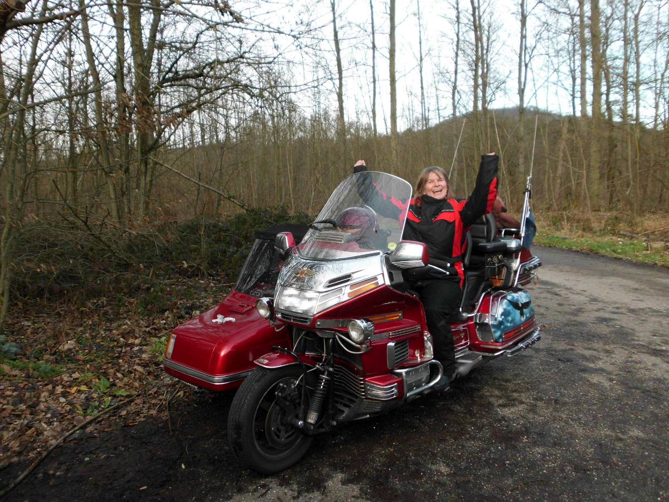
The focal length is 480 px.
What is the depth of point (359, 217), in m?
3.688
